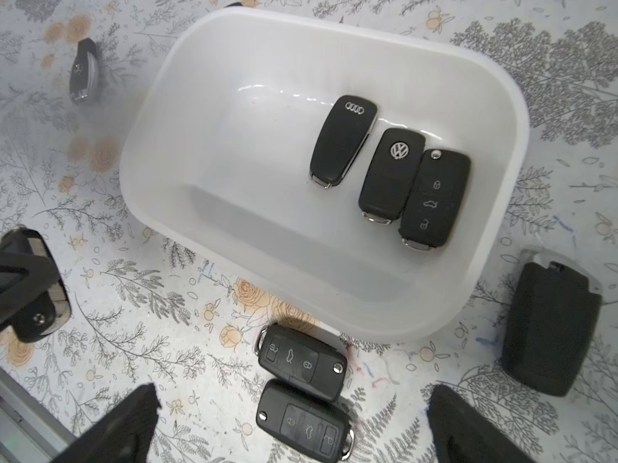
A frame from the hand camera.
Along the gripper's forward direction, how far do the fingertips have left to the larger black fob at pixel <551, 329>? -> 6.6 cm
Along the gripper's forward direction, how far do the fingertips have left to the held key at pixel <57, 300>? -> 7.5 cm
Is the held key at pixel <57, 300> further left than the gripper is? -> Yes
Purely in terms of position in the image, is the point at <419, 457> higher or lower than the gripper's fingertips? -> Lower
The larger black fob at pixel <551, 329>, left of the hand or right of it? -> Right
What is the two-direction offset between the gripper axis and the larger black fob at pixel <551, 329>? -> 15.3 cm right and 3.0 cm down
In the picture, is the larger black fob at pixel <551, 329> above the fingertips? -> Yes
